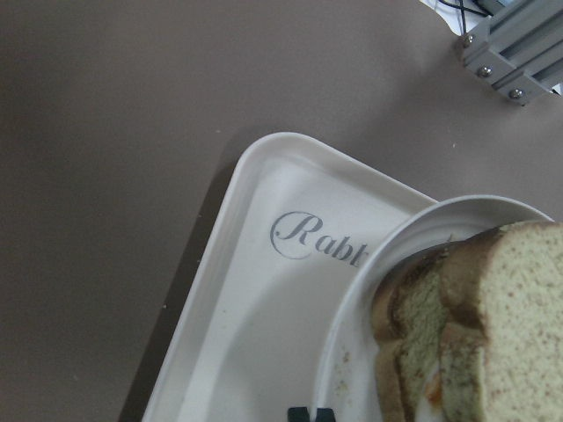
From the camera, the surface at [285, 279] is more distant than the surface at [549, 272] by 6.0 cm.
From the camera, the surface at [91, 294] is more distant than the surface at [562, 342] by 3.0 cm.
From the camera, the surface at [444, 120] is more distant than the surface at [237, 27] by 4.9 cm.
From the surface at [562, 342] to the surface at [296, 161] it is 14.1 cm.
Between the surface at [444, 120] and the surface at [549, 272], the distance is 16.5 cm.
